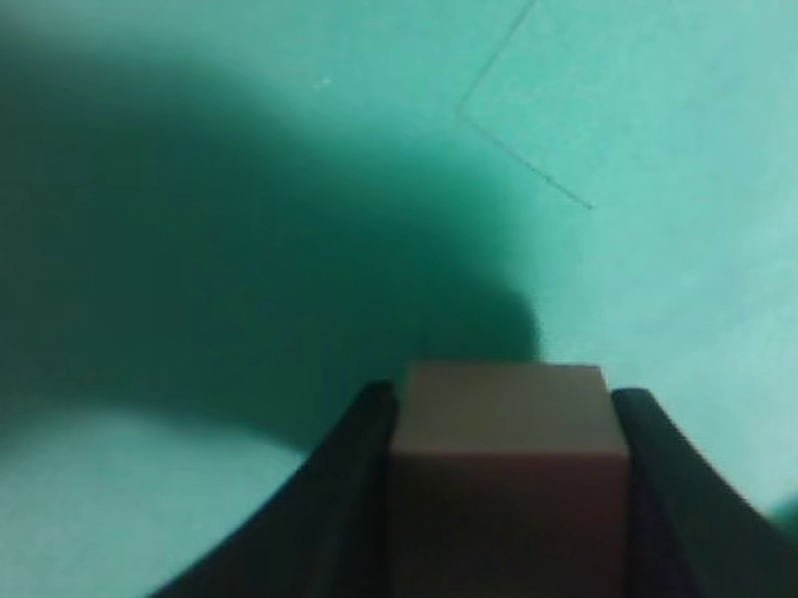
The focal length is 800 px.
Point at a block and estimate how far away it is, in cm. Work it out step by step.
Pixel: (507, 452)
Edge pixels: (390, 495), (626, 495)
Span in the image = 626 - 390 = 236 px
Real span ~ 3.0 cm
Depth = focal length * real span / span in the image = 800 * 3.0 / 236 = 10.2 cm
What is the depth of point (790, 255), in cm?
13.9
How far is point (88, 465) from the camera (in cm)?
14.5
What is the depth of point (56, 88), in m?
0.133
